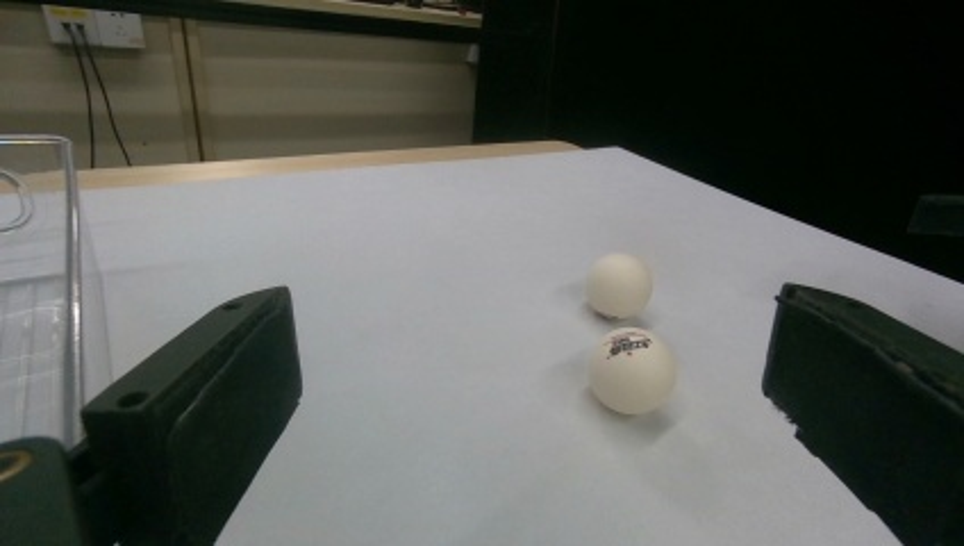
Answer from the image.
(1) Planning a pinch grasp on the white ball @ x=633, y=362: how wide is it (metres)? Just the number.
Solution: 0.037
